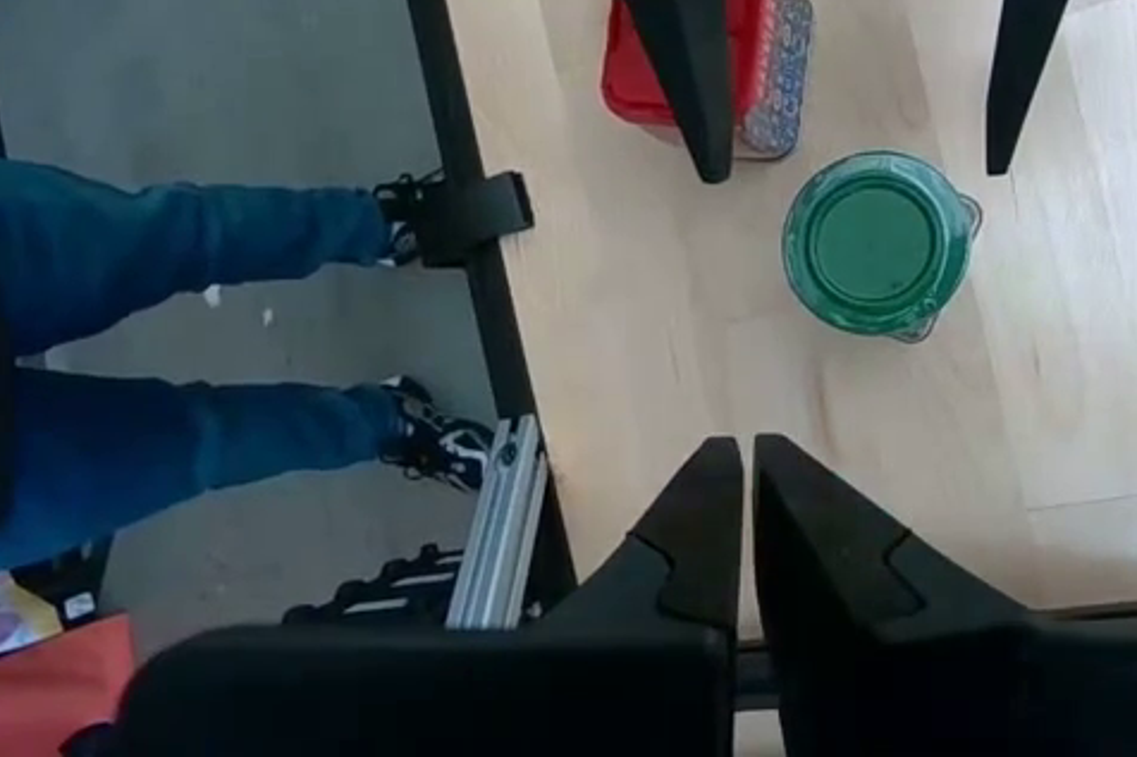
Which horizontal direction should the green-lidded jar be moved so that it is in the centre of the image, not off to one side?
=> left
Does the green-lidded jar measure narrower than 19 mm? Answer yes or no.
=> no
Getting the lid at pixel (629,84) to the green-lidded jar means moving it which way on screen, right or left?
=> right
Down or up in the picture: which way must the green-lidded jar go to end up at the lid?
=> up
